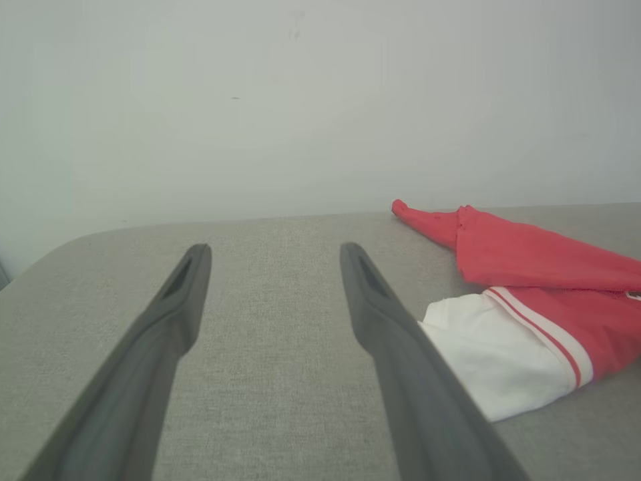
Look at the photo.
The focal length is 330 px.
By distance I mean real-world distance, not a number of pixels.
### Let me check the distance from pixel (261, 392) to pixel (111, 33). Tell me briefly.
The distance of pixel (261, 392) from pixel (111, 33) is about 0.606m.

### Pixel (111, 33) — depth? Tell me briefly.
The z-distance from the camera to pixel (111, 33) is 0.490m.

### I'd like to know which is nearer the camera: pixel (132, 27) or pixel (465, 407). Answer in a sentence.
In the comparison between pixel (132, 27) and pixel (465, 407), the closer to the camera is pixel (465, 407).

### What is the distance between the camera and pixel (483, 56)? Tell me briefly.
From the lens, pixel (483, 56) is about 0.561m away.

### dist pixel (83, 327) to pixel (132, 27)? Answer in a sentence.
A straight line from pixel (83, 327) to pixel (132, 27) would be 0.488m long.

### depth from camera for pixel (83, 327)
Tell me briefly.
The camera sees pixel (83, 327) at a depth of 0.287m.

### How much more distant from the viewpoint is pixel (593, 195) than pixel (261, 392)? Answer in a sentence.
Behind pixel (261, 392), at a greater camera distance, sits pixel (593, 195), by 0.473m.

